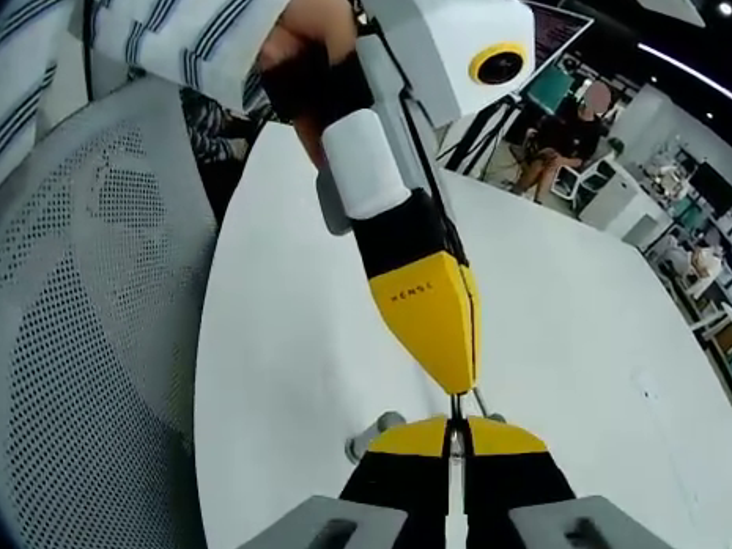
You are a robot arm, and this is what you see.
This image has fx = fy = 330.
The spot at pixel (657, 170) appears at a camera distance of 3.080m.
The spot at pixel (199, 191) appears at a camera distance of 0.282m.
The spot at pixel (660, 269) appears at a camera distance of 2.896m.
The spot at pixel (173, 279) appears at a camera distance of 0.248m.
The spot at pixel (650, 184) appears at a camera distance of 3.087m.
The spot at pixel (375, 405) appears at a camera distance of 0.250m.
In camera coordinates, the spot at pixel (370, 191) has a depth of 0.098m.
